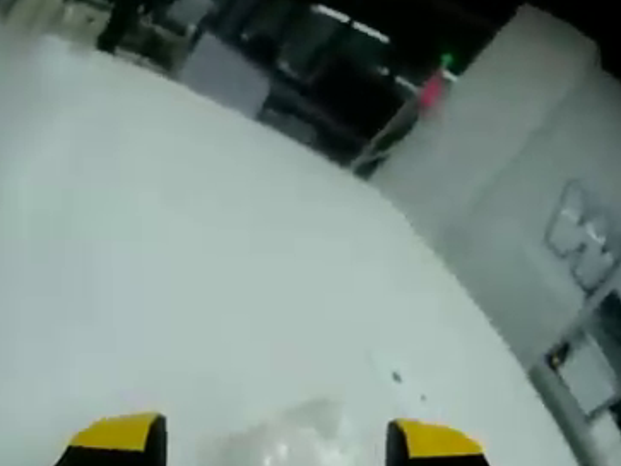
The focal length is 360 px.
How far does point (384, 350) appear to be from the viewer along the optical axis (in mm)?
294

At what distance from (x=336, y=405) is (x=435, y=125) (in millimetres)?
2509

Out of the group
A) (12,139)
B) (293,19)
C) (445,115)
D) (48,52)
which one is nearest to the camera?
(12,139)

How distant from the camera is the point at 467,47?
2626 millimetres

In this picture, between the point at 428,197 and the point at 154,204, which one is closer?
the point at 154,204

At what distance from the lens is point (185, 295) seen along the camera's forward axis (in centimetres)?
18.2

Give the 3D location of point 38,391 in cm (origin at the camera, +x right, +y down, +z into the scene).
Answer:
(-9.2, 5.4, 9.0)

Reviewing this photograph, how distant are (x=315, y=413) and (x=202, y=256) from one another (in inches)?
4.61

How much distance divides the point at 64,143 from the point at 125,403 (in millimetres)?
184

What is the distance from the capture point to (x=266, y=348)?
0.20 metres

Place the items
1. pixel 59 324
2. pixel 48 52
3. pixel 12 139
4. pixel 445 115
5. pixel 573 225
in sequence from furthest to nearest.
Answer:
1. pixel 445 115
2. pixel 573 225
3. pixel 48 52
4. pixel 12 139
5. pixel 59 324

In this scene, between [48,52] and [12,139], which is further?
[48,52]

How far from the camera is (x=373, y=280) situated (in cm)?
40.2

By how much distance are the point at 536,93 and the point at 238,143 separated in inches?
95.06

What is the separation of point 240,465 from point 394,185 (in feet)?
8.18

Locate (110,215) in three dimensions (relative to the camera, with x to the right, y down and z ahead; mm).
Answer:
(-114, -12, 186)

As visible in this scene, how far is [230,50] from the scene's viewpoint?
6.380 feet

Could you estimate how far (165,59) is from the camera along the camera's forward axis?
8.509ft

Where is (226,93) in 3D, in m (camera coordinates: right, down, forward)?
(-0.468, -0.820, 1.967)

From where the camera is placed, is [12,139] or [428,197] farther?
[428,197]

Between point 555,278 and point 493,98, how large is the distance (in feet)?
4.09

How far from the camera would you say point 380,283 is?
411 millimetres

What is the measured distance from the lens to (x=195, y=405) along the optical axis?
0.14 meters
